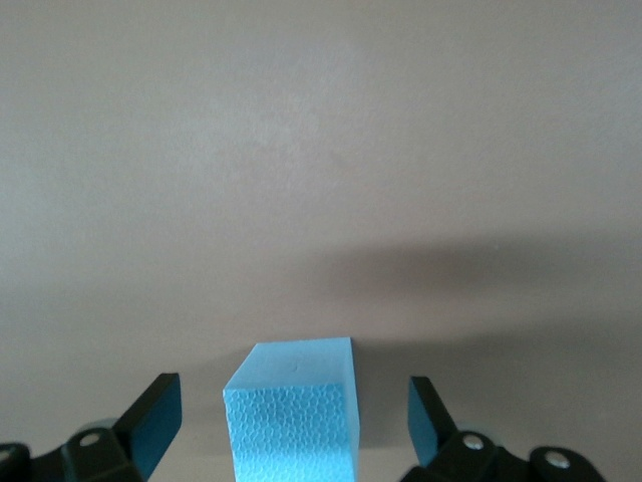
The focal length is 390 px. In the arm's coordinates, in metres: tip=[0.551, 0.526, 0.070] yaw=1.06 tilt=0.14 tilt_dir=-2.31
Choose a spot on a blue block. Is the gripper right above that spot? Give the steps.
Blue block: at (291, 396)
Going straight down, the gripper lands at: (321, 330)
Gap right in the picture ≈ -0.005 m
Gap up in the picture ≈ -0.011 m
Picture right, in the arm's axes = (cos(yaw), sin(yaw)) = (cos(1.06), sin(1.06)) = (0.489, 0.872)
Picture up, in the arm's axes = (-sin(yaw), cos(yaw)) = (-0.872, 0.489)
Move = gap right × picture right + gap up × picture up = -0.005 × (0.489, 0.872) + (-0.011) × (-0.872, 0.489) = (0.007, -0.010) m
Goal = tip + move = (0.551, 0.526) + (0.007, -0.010) = (0.558, 0.516) m
Distance to move = √(0.007² + (-0.010)²) = 0.012 m
Lined up (within 0.02 m)? 0.012 < 0.02, so yes
